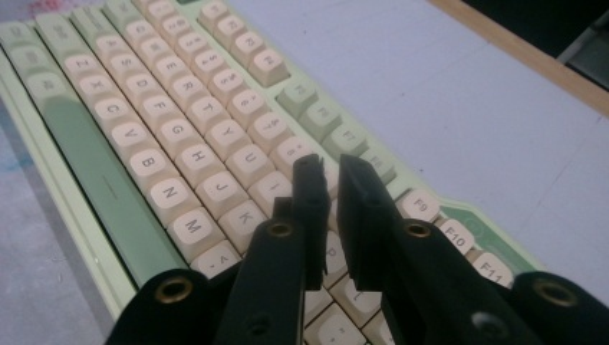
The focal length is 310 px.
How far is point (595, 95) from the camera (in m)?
0.32
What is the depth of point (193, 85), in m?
0.17
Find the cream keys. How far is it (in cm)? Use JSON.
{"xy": [247, 164], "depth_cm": 14.5}
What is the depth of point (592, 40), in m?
1.17
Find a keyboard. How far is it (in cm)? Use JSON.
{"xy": [180, 166], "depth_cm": 14.3}
